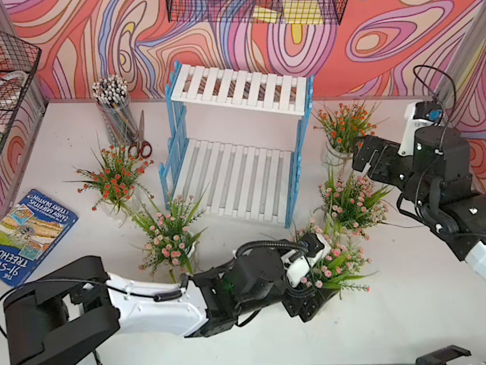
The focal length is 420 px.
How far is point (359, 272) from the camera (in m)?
0.714
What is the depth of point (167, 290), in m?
0.557
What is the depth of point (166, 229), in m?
0.832
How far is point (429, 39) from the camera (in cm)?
113.2
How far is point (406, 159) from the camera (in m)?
0.664
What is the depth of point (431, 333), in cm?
82.9
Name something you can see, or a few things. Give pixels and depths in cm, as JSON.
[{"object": "pencil cup holder", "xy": [110, 92], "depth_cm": 98.6}, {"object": "red handled scissors", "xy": [142, 149], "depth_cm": 111.4}]
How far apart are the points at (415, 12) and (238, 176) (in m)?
0.613
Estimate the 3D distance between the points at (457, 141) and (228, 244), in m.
0.542
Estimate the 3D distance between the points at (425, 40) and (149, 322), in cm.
101.5
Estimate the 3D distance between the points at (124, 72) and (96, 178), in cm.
40.9
